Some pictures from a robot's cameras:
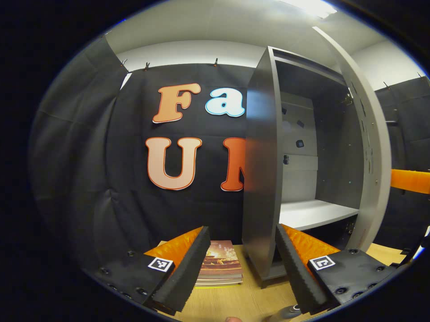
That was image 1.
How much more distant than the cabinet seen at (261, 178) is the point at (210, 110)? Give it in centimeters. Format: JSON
{"estimate_cm": 41.5}
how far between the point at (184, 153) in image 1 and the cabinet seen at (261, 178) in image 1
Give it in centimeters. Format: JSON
{"estimate_cm": 48.4}
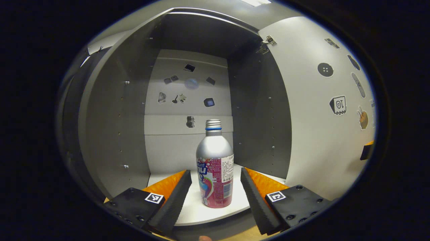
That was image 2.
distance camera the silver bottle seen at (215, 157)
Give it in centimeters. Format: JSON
{"estimate_cm": 15.4}
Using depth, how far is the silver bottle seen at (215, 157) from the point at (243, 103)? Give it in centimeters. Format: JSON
{"estimate_cm": 31.0}
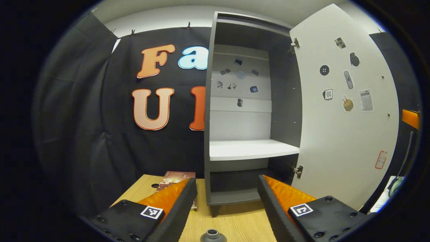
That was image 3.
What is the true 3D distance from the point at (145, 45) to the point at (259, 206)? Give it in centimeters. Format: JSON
{"estimate_cm": 143.2}
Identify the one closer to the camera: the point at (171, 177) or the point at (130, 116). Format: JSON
{"estimate": "point at (171, 177)"}
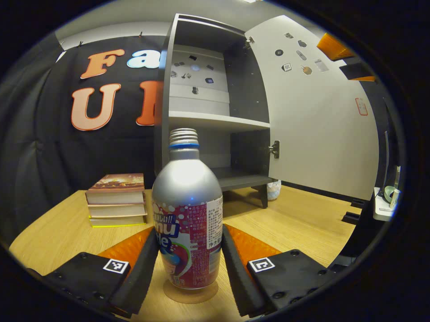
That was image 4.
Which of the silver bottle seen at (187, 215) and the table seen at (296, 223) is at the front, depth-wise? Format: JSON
{"estimate": "silver bottle"}
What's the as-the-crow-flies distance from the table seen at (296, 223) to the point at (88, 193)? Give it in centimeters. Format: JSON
{"estimate_cm": 61.6}
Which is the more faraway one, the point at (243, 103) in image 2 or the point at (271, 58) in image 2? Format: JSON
{"estimate": "point at (243, 103) in image 2"}
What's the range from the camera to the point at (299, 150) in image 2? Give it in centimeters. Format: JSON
{"estimate_cm": 19.1}
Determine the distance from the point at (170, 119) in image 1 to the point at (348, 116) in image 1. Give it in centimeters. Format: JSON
{"estimate_cm": 88.6}
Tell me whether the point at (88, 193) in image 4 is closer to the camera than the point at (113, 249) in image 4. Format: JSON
{"estimate": false}
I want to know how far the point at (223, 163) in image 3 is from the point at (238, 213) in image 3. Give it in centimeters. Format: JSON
{"estimate_cm": 31.4}
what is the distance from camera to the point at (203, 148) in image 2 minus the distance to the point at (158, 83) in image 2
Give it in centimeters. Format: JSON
{"estimate_cm": -19.4}
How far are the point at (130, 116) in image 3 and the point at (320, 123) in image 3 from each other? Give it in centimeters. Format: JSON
{"estimate_cm": 105.3}
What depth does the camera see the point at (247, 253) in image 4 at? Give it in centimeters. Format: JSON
{"estimate_cm": 8.5}
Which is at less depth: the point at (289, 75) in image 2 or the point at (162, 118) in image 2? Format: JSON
{"estimate": "point at (289, 75) in image 2"}
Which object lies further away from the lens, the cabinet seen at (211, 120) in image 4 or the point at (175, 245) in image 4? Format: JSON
{"estimate": "cabinet seen at (211, 120) in image 4"}
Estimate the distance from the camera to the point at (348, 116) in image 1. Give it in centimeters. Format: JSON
{"estimate_cm": 36.2}
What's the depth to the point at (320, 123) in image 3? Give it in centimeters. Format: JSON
{"estimate_cm": 32.0}
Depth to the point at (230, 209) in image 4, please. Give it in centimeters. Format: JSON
{"estimate_cm": 48.9}
